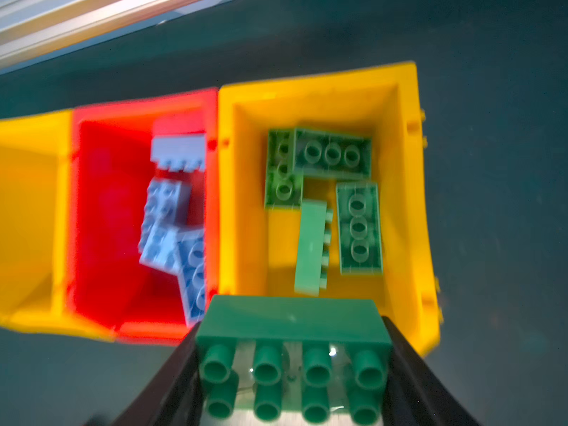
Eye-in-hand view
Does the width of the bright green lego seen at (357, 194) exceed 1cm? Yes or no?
Yes.
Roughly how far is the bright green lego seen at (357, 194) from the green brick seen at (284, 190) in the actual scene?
5.9cm.
